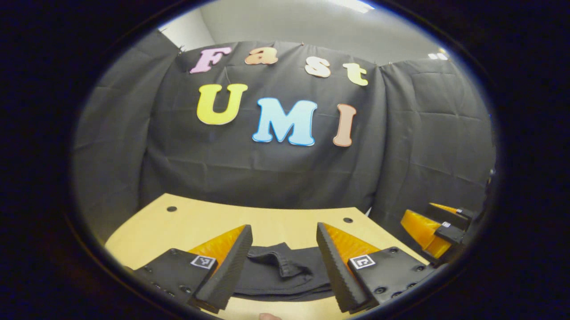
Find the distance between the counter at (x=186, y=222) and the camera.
45.7 cm
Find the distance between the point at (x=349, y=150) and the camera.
94.9 cm
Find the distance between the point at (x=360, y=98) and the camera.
94.5 cm
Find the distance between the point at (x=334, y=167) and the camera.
95.3 cm
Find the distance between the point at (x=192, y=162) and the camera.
89.2 cm
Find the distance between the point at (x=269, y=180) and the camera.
93.1 cm
